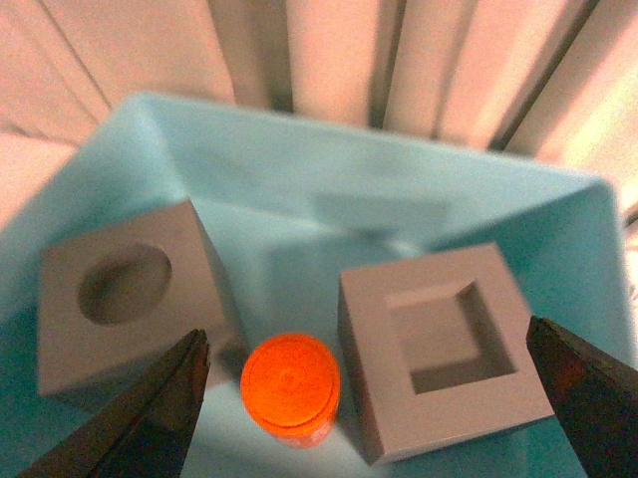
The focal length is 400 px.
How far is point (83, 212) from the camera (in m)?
0.260
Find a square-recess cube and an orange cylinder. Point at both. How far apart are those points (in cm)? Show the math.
Square-recess cube: at (441, 343), depth ≈ 19.6 cm
Orange cylinder: at (290, 387), depth ≈ 17.8 cm
Offset across the image ≈ 7.5 cm
Depth offset = 19.6 - 17.8 = 1.8 cm
Straight-line distance = √(offset across the image² + depth offset²) = √(7.5² + 1.8²) = 7.7 cm
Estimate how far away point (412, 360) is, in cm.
18.9
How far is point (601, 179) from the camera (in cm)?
22.0
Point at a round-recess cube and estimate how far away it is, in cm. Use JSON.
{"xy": [124, 294], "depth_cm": 22.0}
